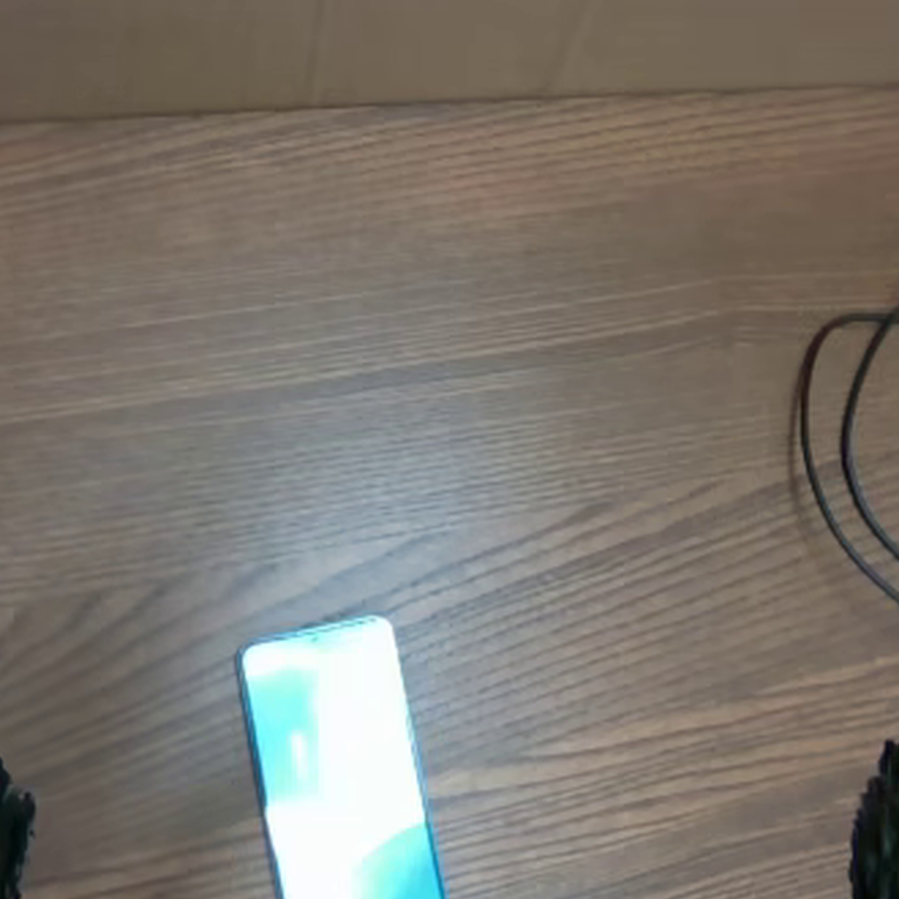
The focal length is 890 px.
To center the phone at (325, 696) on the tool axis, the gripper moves 2.4 inches left and 8.1 inches down.
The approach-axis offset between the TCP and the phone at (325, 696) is 10.7 inches.
